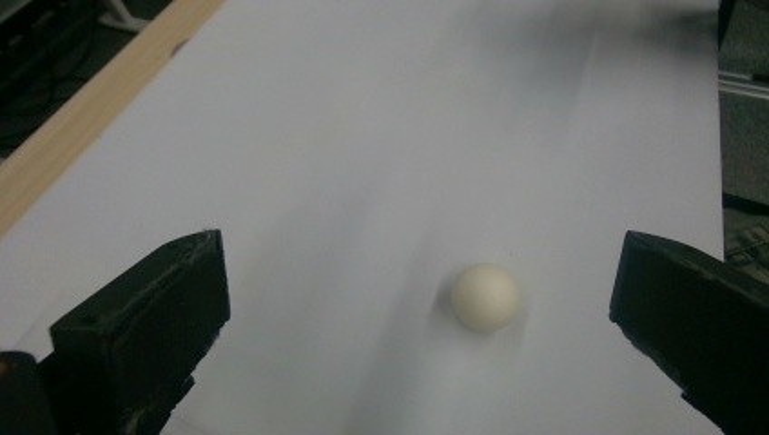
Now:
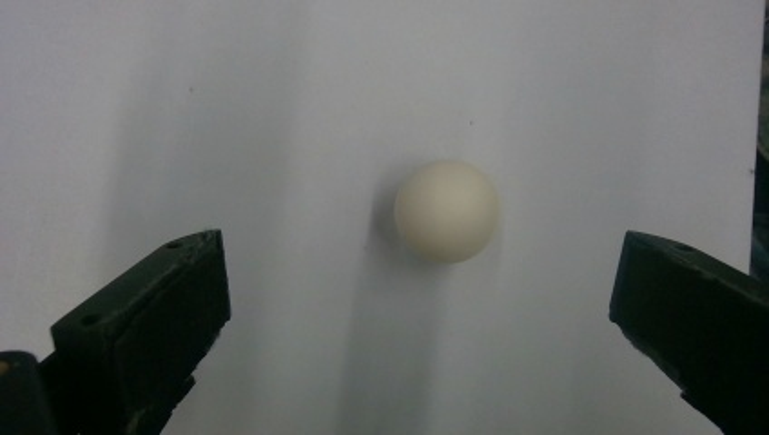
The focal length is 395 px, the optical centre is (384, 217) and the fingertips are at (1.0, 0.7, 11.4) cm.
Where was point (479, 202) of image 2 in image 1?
[508, 291]
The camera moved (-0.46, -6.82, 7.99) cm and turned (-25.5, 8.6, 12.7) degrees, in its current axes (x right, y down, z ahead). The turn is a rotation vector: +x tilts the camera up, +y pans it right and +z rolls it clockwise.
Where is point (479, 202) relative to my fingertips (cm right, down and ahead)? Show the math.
Match in image 1: (508, 291)
Lens distortion: small
With the camera's turn undone = (508, 291) rotated by (25.5, -8.6, -12.7) degrees = (441, 91)
Shift in y = 91 - 202 = -111 px
Pixels from centre = 91 - 217 = -126 px
Depth = (focal length * move down - pixels from centre * move ahead) / shift = (395 * (-6.82) - (-126) * 7.99) / (-111) = (-2693.9 - (-1006.74)) / (-111) = -1687.16 / (-111) = 15.2 cm
Right of the camera = (x - centre x) * depth / focal length = (479 - 384) * 15.2 / 395 = 3.7 cm
Down from the camera = (y - centre y) * depth / focal length = (202 - 217) * 15.2 / 395 = -0.6 cm
From the fingertips = (right, down, depth) - fingertips = (3.7, -0.6, 15.2) - (1.0, 0.7, 11.4) = (2.7, -1.3, 3.8) cm
Between the fingers? no
